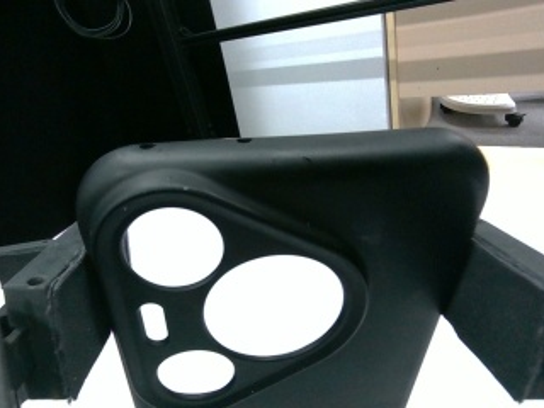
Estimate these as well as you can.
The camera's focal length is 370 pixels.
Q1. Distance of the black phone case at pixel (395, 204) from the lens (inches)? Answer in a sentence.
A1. The camera is separated from the black phone case at pixel (395, 204) by 3 inches.

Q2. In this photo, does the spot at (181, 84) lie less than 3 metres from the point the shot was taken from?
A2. yes

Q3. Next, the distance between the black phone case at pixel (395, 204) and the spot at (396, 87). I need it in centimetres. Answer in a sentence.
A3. The estimated distance from the spot at (396, 87) to the black phone case at pixel (395, 204) is 150 centimetres.

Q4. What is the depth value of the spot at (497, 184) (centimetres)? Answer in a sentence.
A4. The z-distance from the camera to the spot at (497, 184) is 36 centimetres.

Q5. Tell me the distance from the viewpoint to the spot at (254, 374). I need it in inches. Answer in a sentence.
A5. In this image, the depth of the spot at (254, 374) is roughly 3 inches.

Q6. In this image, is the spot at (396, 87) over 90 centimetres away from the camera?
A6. yes

